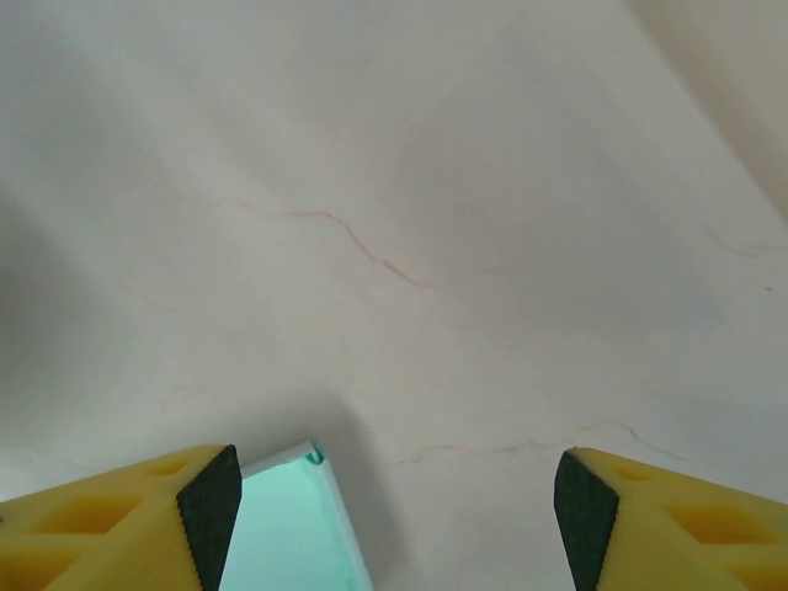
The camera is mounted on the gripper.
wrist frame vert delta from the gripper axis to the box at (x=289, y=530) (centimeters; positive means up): -16.6
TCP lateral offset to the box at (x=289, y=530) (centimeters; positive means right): -5.9
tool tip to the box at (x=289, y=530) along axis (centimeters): 11.2
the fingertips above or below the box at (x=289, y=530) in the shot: above
